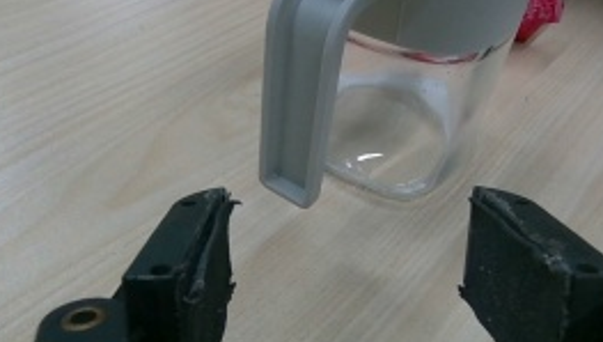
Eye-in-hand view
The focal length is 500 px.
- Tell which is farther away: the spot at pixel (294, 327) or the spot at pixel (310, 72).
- The spot at pixel (294, 327).
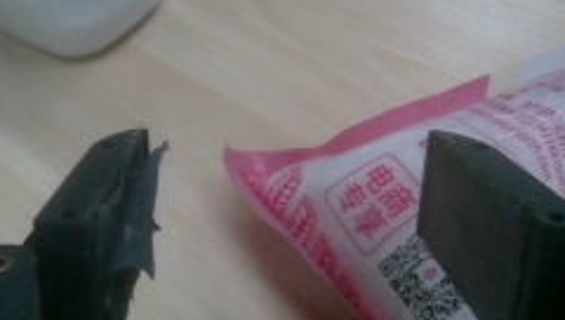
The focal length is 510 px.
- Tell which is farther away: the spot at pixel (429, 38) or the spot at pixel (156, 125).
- The spot at pixel (429, 38).
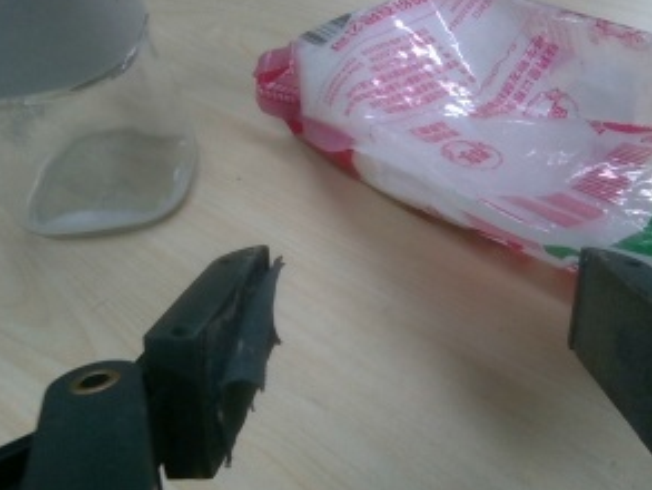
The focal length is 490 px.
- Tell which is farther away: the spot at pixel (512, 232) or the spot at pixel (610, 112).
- The spot at pixel (610, 112).
